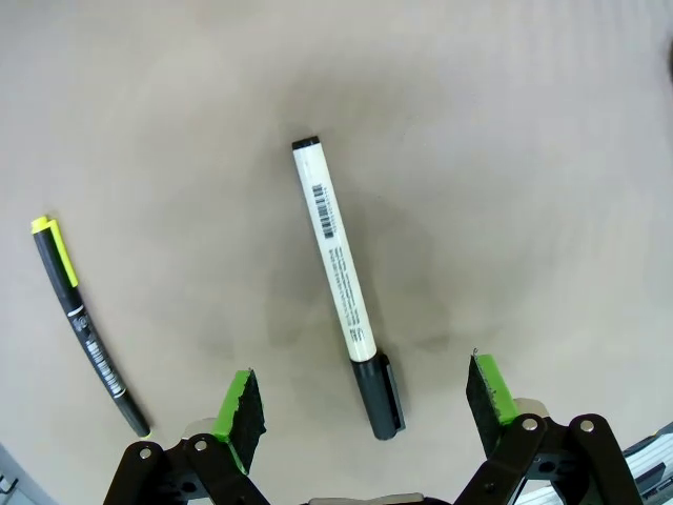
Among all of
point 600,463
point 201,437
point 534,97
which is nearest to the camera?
point 600,463

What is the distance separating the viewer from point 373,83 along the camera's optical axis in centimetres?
12.1

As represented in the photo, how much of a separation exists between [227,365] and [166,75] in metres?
0.126

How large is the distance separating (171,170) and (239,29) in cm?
5.8

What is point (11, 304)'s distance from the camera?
164 mm

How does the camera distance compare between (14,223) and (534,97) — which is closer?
(534,97)

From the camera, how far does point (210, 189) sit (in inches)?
5.38

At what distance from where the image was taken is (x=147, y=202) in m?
0.139

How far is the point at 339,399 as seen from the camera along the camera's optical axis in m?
0.170

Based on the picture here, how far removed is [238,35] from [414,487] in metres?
0.245

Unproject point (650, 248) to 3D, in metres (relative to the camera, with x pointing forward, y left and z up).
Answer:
(0.136, -0.148, 0.004)

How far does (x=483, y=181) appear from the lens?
0.131m

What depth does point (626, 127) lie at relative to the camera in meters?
0.118

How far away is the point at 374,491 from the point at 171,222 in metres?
0.187

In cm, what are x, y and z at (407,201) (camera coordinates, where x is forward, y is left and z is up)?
(13.5, -2.6, 2.0)

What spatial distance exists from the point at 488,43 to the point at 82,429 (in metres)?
0.306

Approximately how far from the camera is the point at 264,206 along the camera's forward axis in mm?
138

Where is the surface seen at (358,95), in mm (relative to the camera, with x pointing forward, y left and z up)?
(122, -8, 55)

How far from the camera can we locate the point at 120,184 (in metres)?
0.137

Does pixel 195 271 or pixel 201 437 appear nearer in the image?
pixel 201 437

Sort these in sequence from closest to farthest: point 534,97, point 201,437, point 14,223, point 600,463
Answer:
point 600,463 < point 201,437 < point 534,97 < point 14,223

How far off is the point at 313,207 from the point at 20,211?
15.0 centimetres

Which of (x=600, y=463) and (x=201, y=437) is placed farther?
(x=201, y=437)
